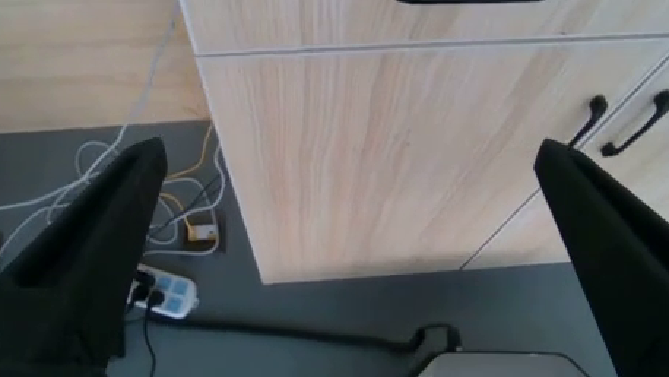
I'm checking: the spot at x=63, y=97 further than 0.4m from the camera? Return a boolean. True
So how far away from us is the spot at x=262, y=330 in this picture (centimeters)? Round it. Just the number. 102
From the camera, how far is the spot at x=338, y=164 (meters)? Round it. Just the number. 0.58
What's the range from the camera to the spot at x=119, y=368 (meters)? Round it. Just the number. 0.98
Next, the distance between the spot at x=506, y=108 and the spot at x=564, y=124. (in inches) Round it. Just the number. 4
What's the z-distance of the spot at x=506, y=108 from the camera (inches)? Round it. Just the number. 20
